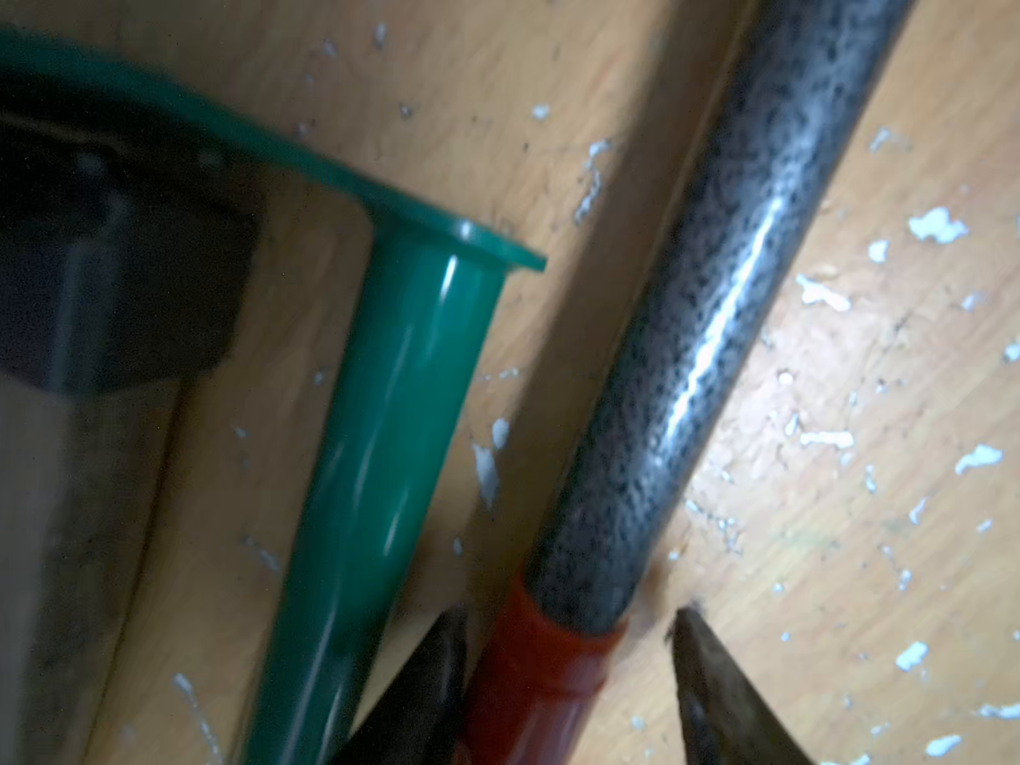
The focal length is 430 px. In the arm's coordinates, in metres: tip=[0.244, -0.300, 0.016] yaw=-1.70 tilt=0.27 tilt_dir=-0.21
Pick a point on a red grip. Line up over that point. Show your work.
Red grip: pixel (540, 678)
Spot straight below the gripper: (556, 627)
Error right in the image: about -0.004 m
Error up in the image: about 0.006 m (as if seen from straight overhead; perspective puts the point's pixel below the landing spot)
Image right, in the arm's axes = (cos(yaw), sin(yaw)) = (cos(-1.70), sin(-1.70)) = (-0.129, -0.992)
Image up, in the arm's axes = (-sin(yaw), cos(yaw)) = (0.992, -0.129)
Move = error right * image right + error up * image up = -0.004 * (-0.129, -0.992) + 0.006 * (0.992, -0.129) = (0.006, 0.003) m
Goal = tip + move = (0.244, -0.300) + (0.006, 0.003) = (0.250, -0.297) m
Length of the move = sqrt(0.006^2 + 0.003^2) = 0.007 m
Lined up to begin with (within 0.02 m)? 0.007 < 0.02, so yes
